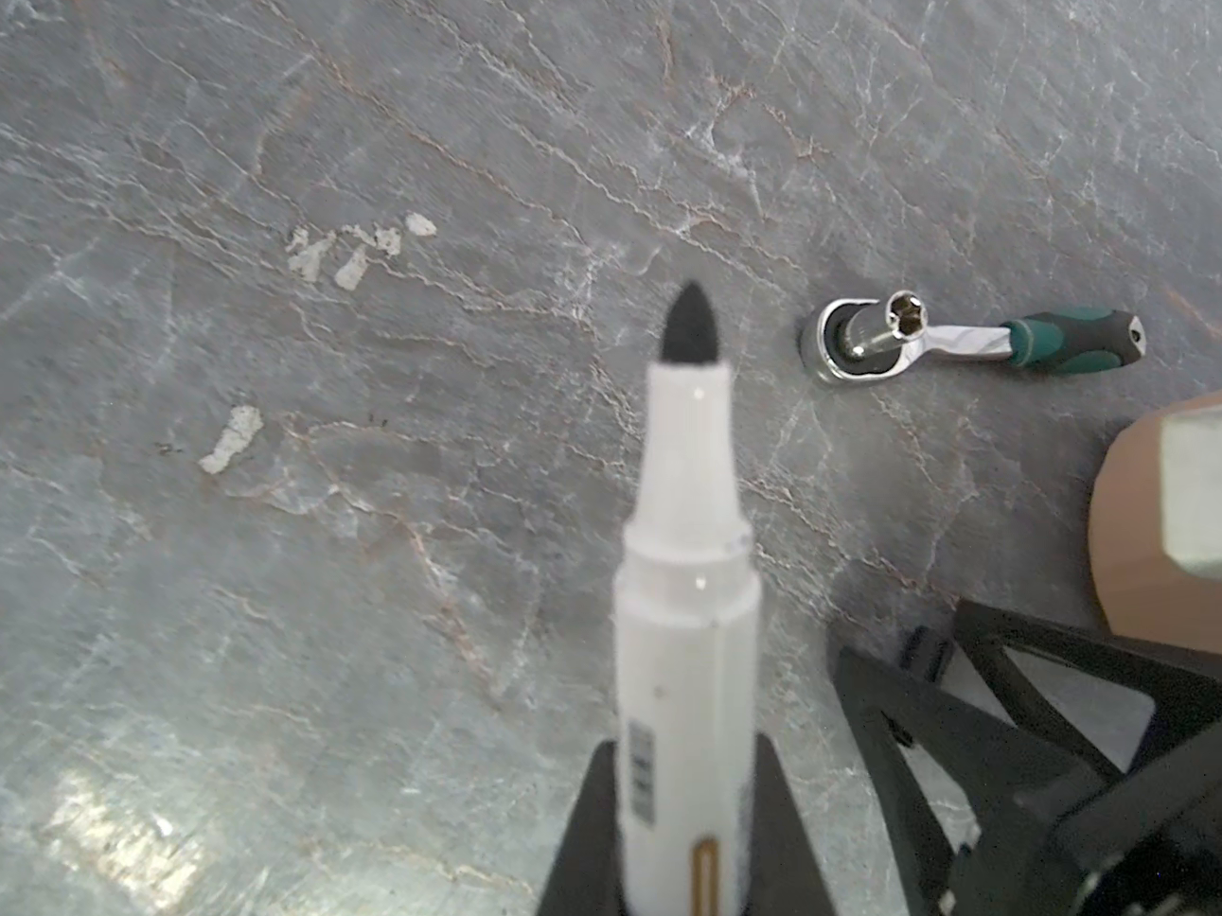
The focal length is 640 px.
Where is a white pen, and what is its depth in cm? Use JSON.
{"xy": [677, 820], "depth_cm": 5.8}
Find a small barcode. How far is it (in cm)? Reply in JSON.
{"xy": [639, 730], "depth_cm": 5.7}
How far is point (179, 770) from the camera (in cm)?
14.3
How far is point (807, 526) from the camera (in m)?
0.209
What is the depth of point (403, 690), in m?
0.161
